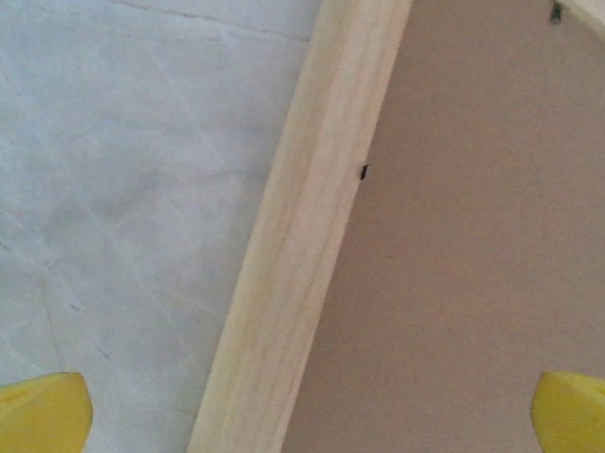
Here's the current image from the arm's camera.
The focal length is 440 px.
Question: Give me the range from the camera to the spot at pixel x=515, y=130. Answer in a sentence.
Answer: In this image, the depth of the spot at pixel x=515, y=130 is roughly 17.3 centimeters.

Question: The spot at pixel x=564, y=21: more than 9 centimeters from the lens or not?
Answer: yes

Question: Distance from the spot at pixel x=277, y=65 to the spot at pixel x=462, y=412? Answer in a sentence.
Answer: The estimated distance from the spot at pixel x=277, y=65 to the spot at pixel x=462, y=412 is 14.8 centimeters.

